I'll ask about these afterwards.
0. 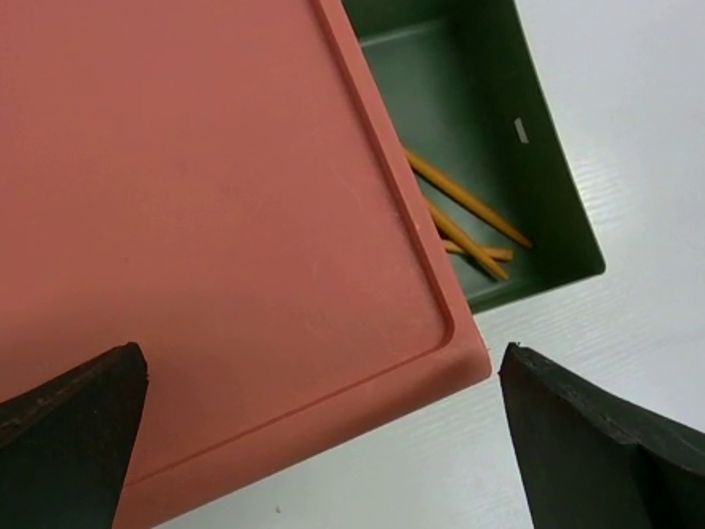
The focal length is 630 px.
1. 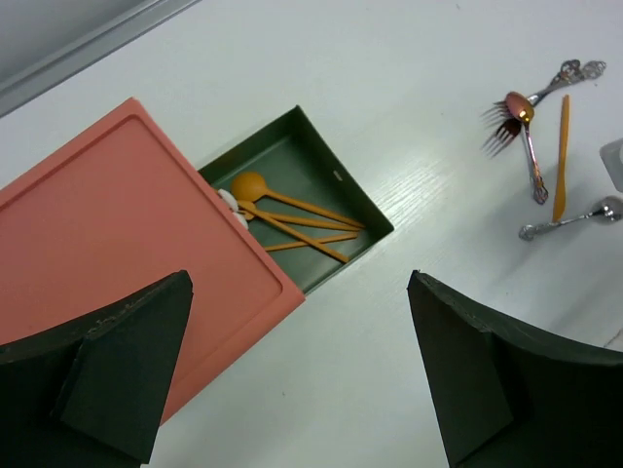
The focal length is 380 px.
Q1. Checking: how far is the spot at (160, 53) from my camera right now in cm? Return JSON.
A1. {"result_cm": 50.9}

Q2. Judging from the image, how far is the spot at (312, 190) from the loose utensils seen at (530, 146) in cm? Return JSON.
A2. {"result_cm": 30.6}

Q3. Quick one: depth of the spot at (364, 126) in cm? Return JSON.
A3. {"result_cm": 51.1}

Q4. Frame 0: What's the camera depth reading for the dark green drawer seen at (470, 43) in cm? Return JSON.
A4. {"result_cm": 39.9}

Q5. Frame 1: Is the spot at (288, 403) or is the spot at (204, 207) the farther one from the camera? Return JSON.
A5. {"result": "spot at (288, 403)"}

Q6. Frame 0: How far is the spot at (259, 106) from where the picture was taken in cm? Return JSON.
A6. {"result_cm": 16.4}

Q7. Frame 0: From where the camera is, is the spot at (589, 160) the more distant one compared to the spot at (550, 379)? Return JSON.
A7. {"result": true}

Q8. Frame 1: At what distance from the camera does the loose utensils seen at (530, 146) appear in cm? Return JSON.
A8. {"result_cm": 51.9}

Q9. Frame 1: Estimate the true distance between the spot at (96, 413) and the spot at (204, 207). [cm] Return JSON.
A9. {"result_cm": 18.3}

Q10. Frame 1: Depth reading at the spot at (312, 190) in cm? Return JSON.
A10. {"result_cm": 49.0}

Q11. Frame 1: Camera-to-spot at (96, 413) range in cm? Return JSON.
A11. {"result_cm": 8.6}

